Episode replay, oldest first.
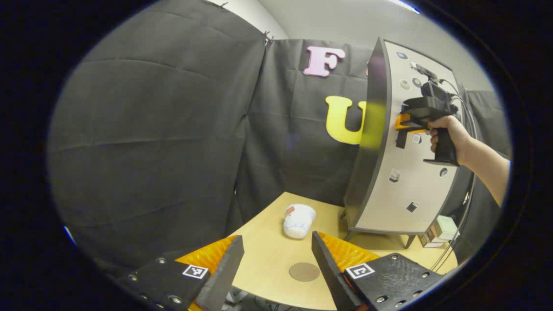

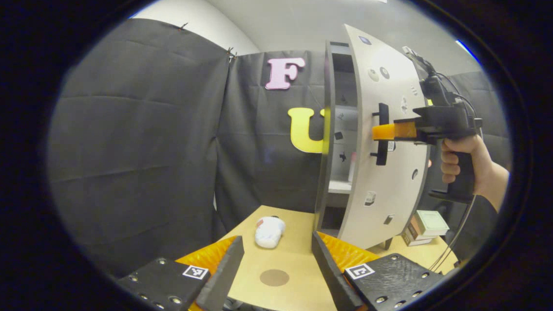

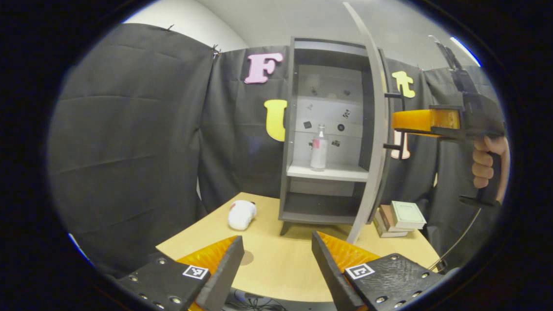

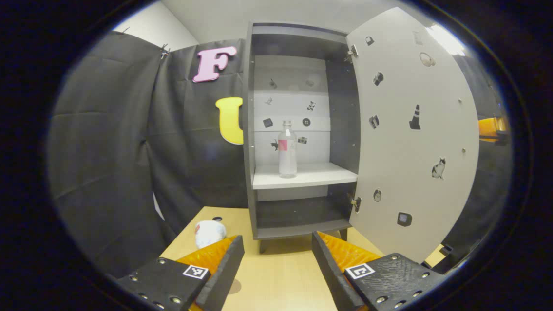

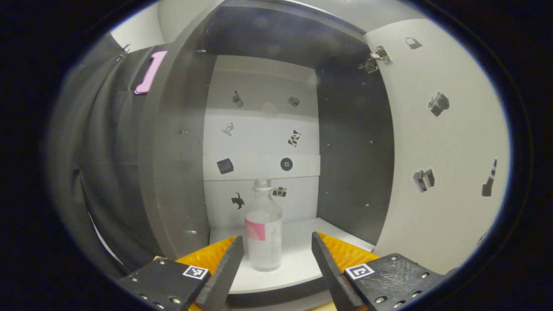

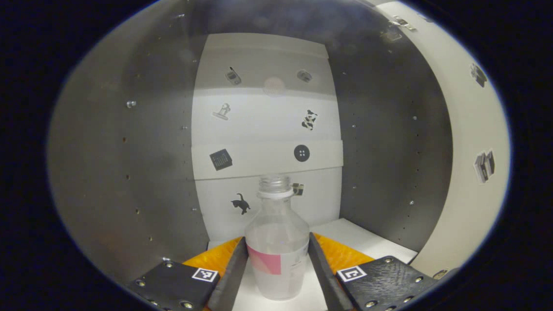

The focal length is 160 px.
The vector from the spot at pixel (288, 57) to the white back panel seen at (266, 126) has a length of 9.7 in.
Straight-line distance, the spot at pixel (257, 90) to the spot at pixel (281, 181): 11.6 in.
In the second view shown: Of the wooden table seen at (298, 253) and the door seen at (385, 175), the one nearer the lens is the door.
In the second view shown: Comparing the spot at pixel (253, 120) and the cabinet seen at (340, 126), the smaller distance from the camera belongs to the cabinet seen at (340, 126).
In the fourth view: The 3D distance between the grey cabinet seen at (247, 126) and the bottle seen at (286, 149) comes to 6.4 in.
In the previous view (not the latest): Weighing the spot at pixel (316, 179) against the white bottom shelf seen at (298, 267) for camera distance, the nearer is the white bottom shelf seen at (298, 267).
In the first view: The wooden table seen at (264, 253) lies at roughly 17.8 in from the camera.
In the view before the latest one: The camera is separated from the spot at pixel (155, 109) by 3.7 in.
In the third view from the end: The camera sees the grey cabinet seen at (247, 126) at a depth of 15.6 in.
